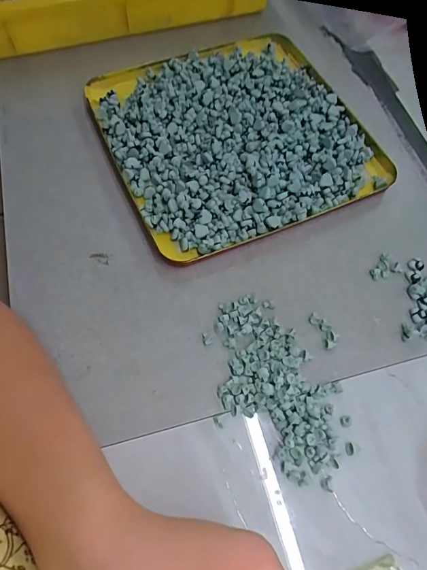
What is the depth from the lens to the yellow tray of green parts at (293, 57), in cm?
38.7
